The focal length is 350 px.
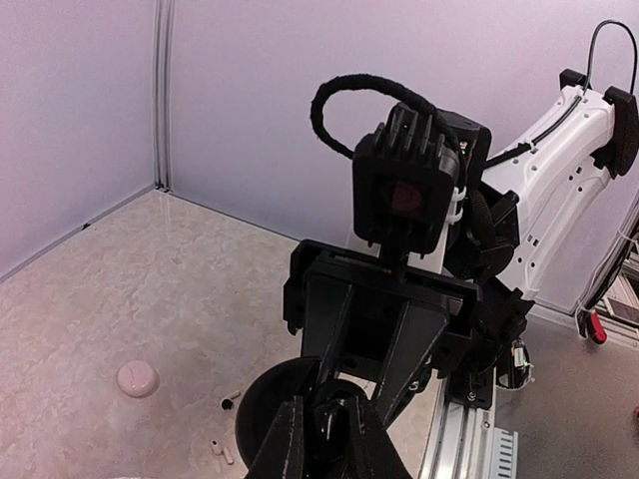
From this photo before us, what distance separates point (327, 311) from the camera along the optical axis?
14.5 centimetres

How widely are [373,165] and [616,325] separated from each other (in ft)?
2.716

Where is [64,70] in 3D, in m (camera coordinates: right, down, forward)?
(-0.467, -0.310, 0.471)

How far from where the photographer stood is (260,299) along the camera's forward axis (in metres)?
0.539

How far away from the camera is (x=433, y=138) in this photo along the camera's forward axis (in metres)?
0.111

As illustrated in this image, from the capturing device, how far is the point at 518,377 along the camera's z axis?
1.502ft

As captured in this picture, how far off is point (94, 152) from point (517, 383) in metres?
0.886

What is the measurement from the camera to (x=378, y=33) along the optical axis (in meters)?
0.522

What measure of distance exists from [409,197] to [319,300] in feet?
0.200

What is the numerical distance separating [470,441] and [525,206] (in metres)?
0.304

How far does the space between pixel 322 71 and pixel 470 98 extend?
265 mm

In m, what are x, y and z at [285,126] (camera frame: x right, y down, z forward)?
(-0.070, -0.225, 0.671)

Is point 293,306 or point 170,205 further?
point 170,205

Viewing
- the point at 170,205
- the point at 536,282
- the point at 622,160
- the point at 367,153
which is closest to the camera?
the point at 367,153

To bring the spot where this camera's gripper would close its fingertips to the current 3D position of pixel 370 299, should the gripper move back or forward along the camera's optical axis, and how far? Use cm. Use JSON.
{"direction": "forward", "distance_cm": 6.3}

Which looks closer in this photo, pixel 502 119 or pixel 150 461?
pixel 150 461

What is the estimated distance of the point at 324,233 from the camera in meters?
0.754

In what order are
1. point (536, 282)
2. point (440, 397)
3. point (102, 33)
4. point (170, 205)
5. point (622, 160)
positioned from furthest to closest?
point (170, 205) → point (102, 33) → point (440, 397) → point (536, 282) → point (622, 160)

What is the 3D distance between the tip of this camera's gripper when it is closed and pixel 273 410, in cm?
1.5

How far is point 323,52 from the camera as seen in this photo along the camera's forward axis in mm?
572

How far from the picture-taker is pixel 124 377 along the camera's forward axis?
0.363 m

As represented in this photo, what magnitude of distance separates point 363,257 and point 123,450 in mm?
348

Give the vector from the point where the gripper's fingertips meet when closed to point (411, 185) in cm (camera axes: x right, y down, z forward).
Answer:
(2.9, -6.9, 1.9)

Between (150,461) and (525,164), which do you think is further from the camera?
(150,461)

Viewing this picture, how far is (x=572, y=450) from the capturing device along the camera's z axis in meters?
0.345

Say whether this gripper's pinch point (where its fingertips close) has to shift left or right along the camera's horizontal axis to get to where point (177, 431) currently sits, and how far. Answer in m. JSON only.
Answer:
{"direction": "left", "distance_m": 0.163}

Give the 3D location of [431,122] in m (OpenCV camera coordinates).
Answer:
(0.038, -0.041, 0.113)
